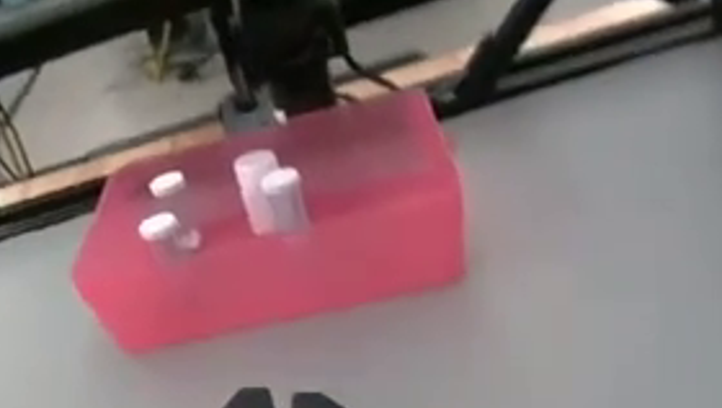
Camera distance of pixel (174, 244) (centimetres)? 56.1 cm, roughly.
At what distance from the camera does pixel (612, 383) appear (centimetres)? Roughly 43.0 cm.
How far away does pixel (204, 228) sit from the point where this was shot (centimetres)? Maybe 66.7 cm.
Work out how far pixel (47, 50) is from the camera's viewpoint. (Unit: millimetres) The depth is 963 mm.
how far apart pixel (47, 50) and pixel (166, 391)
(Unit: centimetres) I get 61.2 cm.
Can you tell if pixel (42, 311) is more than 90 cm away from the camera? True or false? false
